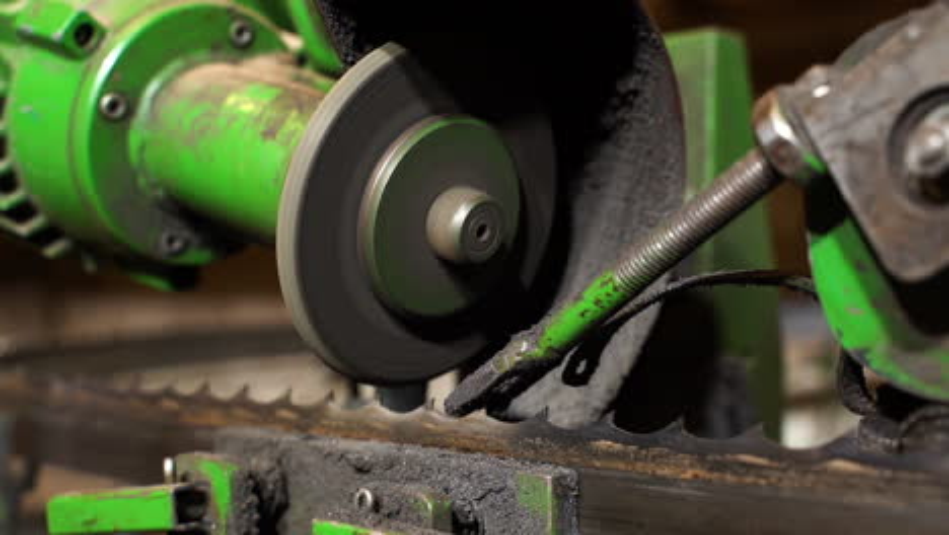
> Need the closer of the spot at pixel (388, 246) and the spot at pixel (82, 67) to the camera.
The spot at pixel (388, 246)
> Need the closer of the spot at pixel (834, 122) and the hub nut @ (465, 225) to the camera.
The spot at pixel (834, 122)
> Give me the depth of the grinding wheel @ (349, 252). I need it in cm.
71.7 centimetres
> Guess how far the spot at pixel (572, 35) is from the lens. I need it in cm.
78.2 centimetres
> What distance separates the grinding wheel @ (349, 252) from the hub nut @ (465, 225)? I need it in cm.
5.2 centimetres
